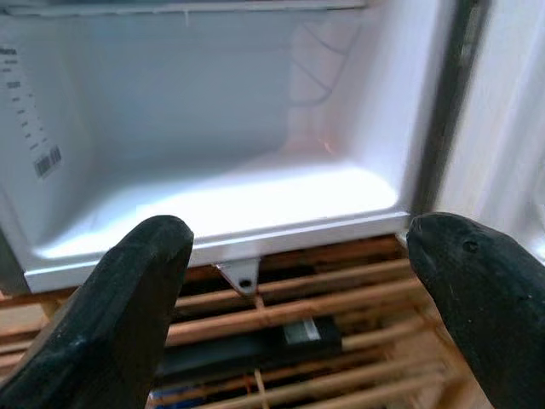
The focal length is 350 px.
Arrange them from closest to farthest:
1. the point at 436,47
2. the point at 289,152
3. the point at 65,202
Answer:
the point at 436,47, the point at 65,202, the point at 289,152

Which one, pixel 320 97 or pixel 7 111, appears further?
pixel 320 97

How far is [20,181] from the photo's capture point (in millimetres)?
346

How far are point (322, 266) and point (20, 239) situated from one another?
11.74 inches

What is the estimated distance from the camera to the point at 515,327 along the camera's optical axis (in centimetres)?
6.3

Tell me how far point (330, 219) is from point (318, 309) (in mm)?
93

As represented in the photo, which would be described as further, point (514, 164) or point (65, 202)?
point (65, 202)

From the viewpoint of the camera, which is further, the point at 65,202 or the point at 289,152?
the point at 289,152

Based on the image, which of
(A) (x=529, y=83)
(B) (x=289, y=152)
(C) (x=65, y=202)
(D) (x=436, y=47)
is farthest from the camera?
(B) (x=289, y=152)

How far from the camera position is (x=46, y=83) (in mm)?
386

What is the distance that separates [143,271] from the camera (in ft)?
0.223

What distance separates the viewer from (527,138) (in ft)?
0.749

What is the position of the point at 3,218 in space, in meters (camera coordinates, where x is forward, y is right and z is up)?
(0.322, -0.255, -0.018)

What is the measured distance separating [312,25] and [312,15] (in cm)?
1.2

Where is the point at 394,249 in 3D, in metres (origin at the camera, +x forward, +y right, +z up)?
(0.375, 0.132, -0.054)

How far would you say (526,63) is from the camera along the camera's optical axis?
8.20 inches

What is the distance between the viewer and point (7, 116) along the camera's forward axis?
0.334 metres

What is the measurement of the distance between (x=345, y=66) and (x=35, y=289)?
0.423 m

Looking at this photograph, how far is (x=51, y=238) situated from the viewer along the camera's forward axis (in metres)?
0.331

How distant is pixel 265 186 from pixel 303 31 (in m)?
0.209

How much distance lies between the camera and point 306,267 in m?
0.373

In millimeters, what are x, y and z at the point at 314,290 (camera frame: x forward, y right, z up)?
(338, 40, -90)

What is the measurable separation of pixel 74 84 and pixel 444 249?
1.468 ft
